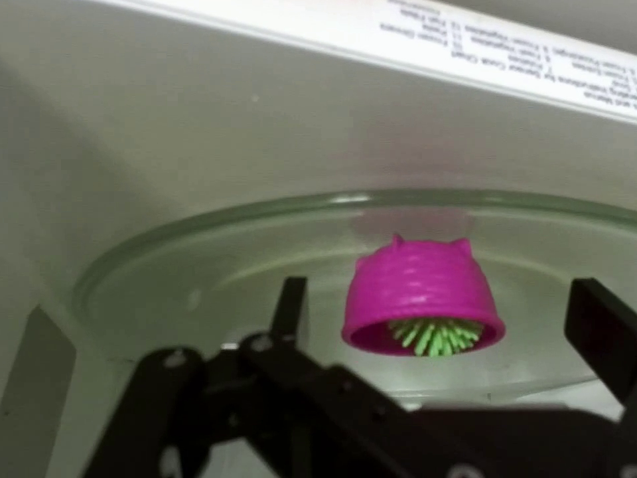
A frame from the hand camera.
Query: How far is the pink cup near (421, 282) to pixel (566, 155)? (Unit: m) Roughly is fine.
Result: 0.07 m
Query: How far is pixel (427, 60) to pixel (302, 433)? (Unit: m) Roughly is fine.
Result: 0.11 m
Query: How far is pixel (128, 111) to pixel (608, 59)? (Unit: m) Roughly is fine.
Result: 0.16 m
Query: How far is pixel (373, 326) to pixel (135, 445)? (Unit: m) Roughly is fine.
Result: 0.12 m
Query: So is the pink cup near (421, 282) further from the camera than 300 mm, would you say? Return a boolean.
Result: false
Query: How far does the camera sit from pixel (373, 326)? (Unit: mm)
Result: I'd estimate 193 mm.
